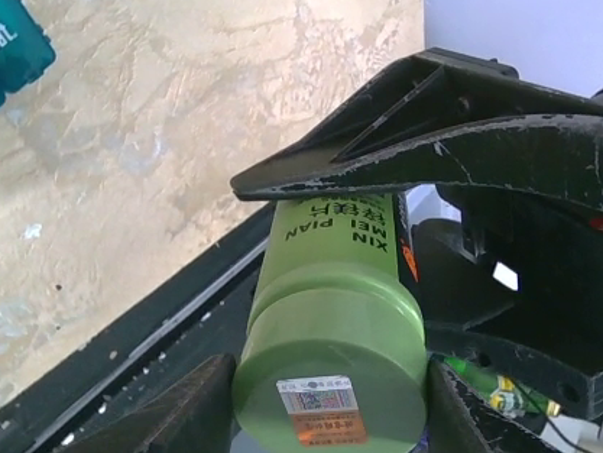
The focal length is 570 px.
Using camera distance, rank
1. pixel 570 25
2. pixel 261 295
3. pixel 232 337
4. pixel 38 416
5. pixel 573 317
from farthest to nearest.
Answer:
pixel 570 25 → pixel 232 337 → pixel 38 416 → pixel 573 317 → pixel 261 295

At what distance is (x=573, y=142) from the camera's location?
5.07 inches

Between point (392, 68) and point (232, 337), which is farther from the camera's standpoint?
point (232, 337)

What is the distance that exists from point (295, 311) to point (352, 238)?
0.113ft

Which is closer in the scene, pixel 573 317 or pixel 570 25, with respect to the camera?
pixel 573 317

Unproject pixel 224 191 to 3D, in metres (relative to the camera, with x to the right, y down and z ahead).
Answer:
(-0.051, -0.023, 0.390)

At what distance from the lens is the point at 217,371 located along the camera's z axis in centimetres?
12.5

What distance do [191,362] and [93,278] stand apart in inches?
3.93

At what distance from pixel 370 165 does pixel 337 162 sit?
0.01 metres

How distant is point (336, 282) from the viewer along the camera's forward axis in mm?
140

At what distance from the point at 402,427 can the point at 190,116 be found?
263 mm

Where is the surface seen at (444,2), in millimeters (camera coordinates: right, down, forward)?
(159, -247, 627)

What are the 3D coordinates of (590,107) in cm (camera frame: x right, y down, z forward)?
(7.1, -2.9, 13.4)

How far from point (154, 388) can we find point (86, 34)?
0.678 feet

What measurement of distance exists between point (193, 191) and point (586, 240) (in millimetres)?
258

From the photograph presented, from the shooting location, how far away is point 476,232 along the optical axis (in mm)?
212

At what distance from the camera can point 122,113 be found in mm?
312

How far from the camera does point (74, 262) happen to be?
0.30 metres

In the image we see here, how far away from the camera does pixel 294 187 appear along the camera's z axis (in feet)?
0.59

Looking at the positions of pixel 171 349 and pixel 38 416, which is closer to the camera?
pixel 38 416

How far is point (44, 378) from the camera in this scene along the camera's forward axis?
303mm

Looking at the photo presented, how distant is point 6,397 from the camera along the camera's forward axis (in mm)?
283

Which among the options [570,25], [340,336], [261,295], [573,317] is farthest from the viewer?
[570,25]
